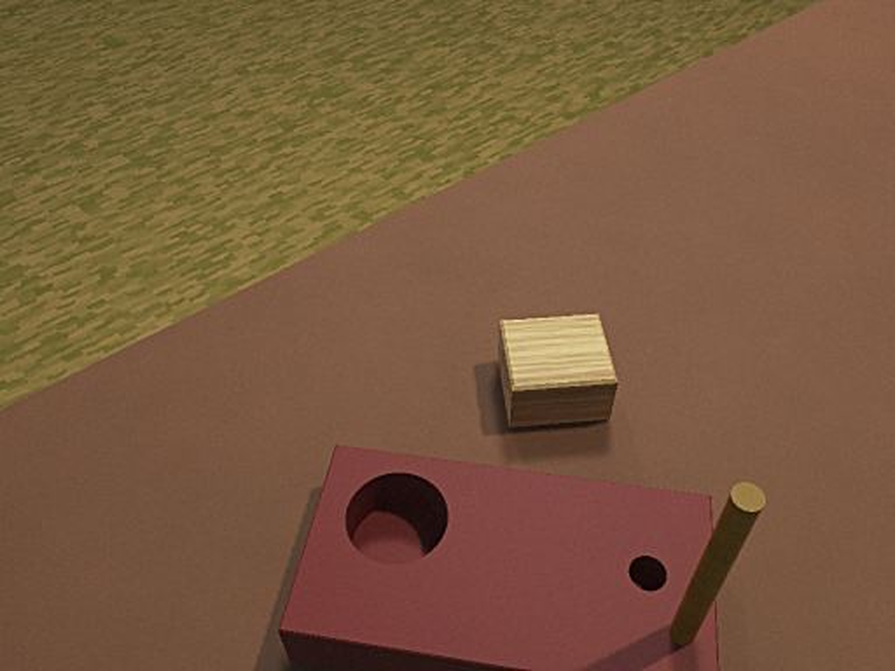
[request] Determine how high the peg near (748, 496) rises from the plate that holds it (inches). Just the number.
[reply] 3
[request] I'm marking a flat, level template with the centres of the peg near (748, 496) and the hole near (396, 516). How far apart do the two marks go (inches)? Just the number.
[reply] 3
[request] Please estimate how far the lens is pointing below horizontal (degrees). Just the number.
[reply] 48
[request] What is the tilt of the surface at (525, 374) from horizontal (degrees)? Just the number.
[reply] 0
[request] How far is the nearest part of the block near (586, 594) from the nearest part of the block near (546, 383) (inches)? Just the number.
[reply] 1
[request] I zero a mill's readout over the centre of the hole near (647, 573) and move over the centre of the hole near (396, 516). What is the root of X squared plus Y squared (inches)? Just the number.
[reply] 3
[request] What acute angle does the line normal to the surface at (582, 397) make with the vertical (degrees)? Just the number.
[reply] 90
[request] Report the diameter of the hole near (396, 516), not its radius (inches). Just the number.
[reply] 1
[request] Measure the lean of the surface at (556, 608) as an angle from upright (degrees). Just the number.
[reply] 90
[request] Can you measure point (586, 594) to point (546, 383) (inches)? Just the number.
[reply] 3
